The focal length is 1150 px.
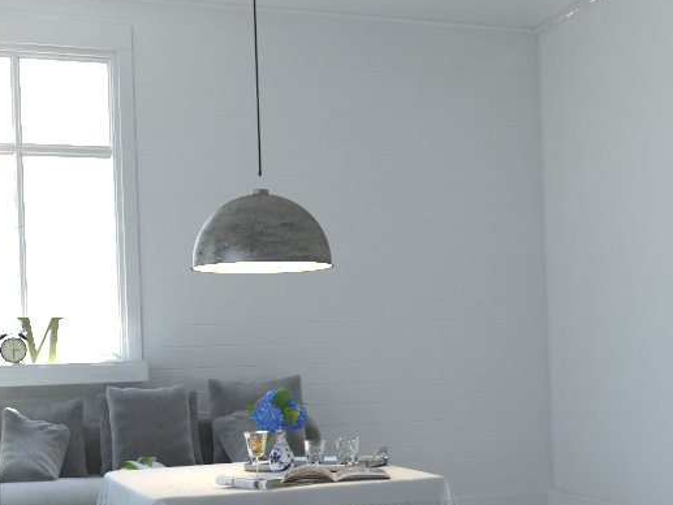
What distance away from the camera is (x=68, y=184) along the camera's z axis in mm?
7949

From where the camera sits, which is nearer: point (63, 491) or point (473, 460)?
point (63, 491)

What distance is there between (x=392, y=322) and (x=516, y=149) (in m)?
1.68

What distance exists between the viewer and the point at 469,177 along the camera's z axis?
8722 millimetres

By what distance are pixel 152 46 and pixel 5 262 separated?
5.77 feet

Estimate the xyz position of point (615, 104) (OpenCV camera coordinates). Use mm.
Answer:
(1895, -1006, 7837)

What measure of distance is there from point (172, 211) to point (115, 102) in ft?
2.66

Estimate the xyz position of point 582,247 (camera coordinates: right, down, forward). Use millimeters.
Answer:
(1772, -37, 8242)

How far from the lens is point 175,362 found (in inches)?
313

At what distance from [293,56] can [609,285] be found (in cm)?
276

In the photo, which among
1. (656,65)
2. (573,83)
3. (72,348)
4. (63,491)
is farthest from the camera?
(573,83)

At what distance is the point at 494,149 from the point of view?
8.81 meters

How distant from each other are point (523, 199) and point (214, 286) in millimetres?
2482

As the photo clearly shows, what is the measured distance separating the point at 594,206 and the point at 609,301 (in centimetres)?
70

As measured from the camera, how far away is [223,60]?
827cm

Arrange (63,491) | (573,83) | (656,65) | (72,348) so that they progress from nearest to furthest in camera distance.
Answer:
(63,491) < (656,65) < (72,348) < (573,83)

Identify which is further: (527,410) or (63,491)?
(527,410)

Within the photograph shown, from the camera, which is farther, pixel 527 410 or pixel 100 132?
pixel 527 410

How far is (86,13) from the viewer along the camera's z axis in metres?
8.04

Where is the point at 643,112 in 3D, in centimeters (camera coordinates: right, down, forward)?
(200, -91, 748)

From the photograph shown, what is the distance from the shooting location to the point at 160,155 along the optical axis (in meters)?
8.08

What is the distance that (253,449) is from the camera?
449 cm

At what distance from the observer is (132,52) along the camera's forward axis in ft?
26.5
